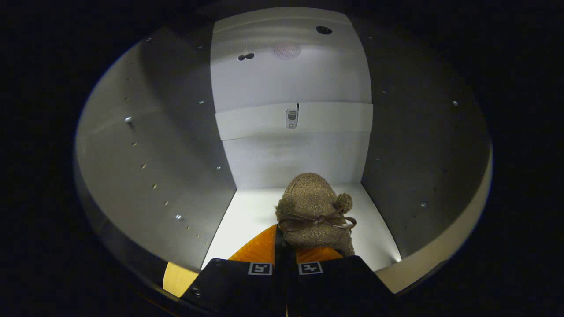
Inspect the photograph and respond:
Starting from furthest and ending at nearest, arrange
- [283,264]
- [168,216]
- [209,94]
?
[209,94], [168,216], [283,264]

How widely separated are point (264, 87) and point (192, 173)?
8.79 inches

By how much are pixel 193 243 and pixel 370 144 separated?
0.419 metres

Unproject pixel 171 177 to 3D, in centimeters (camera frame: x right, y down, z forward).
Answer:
(-15.6, 2.1, 15.2)

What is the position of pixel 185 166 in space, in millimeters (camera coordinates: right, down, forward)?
(-153, 3, 184)

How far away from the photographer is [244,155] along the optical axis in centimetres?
32.1

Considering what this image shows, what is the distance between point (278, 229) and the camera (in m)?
0.123

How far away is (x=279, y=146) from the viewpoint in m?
0.308

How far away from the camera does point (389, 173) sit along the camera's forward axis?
0.737 ft

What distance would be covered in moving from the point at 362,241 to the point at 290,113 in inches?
12.29

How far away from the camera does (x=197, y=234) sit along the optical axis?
0.586 feet

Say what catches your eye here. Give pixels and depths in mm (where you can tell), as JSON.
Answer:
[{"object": "white cross strip", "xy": [335, 119], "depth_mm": 272}, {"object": "open shoe cabinet", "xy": [154, 145]}, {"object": "brown fuzzy shoe", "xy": [310, 206]}]

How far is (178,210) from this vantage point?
0.153m

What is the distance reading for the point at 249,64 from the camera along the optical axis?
0.703ft

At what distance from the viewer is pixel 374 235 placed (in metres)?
0.201

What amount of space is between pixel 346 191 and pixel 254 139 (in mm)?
265

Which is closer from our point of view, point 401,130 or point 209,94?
point 401,130

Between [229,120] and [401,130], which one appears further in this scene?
[229,120]
